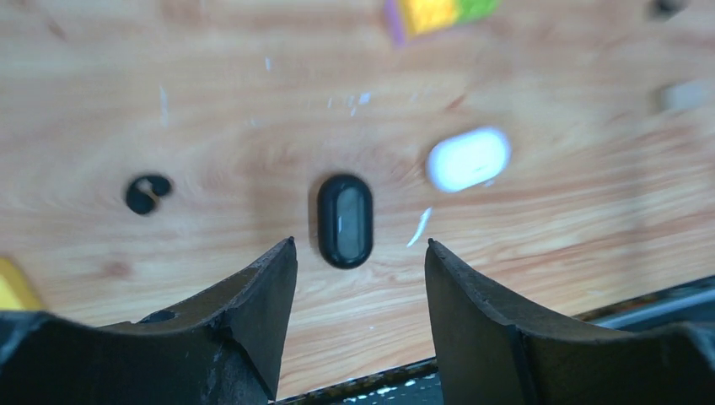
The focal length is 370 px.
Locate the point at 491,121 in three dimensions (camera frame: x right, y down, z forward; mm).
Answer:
(105, -70, 299)

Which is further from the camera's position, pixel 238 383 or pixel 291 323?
pixel 291 323

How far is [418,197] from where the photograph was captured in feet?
0.933

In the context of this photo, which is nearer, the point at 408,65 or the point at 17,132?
the point at 17,132

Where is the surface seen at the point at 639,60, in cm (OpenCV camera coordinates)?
(26.5, -14.0, 34.6)

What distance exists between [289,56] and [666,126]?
37.8 centimetres

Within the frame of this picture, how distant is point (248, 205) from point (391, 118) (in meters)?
0.121

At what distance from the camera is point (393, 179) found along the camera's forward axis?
27.6cm

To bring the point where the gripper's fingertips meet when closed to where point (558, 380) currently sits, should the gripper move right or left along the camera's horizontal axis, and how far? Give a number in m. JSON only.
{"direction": "right", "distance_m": 0.031}

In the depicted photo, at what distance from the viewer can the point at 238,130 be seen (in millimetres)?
238

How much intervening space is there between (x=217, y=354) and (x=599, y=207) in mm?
378

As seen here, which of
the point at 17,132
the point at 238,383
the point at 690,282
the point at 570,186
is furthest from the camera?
the point at 690,282

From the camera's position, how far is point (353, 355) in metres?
0.279

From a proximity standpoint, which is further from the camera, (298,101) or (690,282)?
(690,282)

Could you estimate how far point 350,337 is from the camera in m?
0.277

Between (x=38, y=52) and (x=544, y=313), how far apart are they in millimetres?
275

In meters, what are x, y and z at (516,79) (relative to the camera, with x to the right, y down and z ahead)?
(0.127, -0.106, 0.303)

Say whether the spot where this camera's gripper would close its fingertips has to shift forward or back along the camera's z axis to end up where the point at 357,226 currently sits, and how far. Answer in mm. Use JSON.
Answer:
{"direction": "forward", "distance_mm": 99}

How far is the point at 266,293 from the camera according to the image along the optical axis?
0.329 feet

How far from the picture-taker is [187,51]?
0.225 meters

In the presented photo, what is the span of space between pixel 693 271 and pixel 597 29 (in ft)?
0.948

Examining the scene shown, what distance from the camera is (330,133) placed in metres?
0.258

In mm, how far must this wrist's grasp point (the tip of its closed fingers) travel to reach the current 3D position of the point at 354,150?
129

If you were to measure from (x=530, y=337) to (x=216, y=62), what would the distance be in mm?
237

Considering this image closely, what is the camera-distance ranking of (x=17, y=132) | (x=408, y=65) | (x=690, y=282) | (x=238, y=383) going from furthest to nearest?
(x=690, y=282) → (x=408, y=65) → (x=17, y=132) → (x=238, y=383)

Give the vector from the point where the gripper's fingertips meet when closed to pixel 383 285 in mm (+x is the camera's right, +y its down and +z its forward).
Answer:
(16, 44, 132)

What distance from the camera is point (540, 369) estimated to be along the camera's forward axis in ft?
0.185
